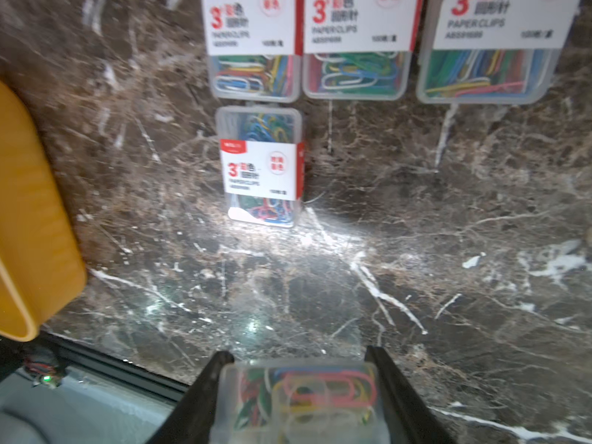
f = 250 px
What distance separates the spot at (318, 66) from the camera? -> about 12.3 centimeters
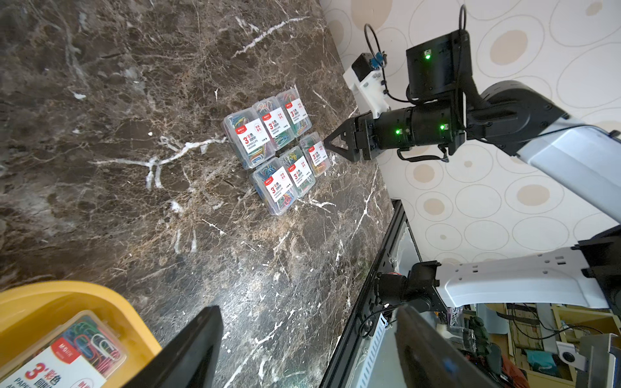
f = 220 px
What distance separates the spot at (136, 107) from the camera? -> about 22.5 centimeters
